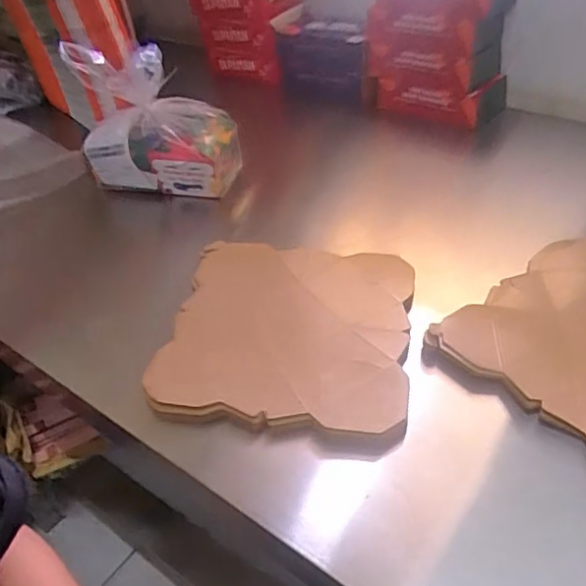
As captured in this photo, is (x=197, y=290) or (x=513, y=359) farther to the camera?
(x=197, y=290)

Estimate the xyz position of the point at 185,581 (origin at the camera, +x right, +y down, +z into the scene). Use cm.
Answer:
(-19.8, 53.0, 104.5)

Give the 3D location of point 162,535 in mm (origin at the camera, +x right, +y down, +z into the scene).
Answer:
(-250, 465, 1093)

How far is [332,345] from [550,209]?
70.3 cm

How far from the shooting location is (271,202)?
1332 mm

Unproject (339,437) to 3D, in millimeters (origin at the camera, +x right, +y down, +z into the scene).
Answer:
(40, 123, 485)

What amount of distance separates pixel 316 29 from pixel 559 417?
795mm

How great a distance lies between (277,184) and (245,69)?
9.94 inches

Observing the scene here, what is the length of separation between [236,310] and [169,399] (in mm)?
126

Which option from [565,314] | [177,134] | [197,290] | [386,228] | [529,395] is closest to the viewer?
[529,395]

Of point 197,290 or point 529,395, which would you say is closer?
point 529,395

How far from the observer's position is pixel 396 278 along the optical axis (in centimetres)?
62.1

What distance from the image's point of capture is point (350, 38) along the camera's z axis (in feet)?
3.24

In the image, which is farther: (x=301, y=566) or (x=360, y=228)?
(x=360, y=228)

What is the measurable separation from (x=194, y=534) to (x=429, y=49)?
945mm

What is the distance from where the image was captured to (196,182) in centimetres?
79.6

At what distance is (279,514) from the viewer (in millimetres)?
439

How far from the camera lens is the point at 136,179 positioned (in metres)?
0.81

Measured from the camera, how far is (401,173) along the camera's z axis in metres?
1.10

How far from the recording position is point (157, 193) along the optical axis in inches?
32.93

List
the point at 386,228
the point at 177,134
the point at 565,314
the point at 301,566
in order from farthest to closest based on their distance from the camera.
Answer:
the point at 386,228 → the point at 177,134 → the point at 565,314 → the point at 301,566

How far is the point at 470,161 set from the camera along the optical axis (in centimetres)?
100.5

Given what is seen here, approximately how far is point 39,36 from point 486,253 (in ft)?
3.00
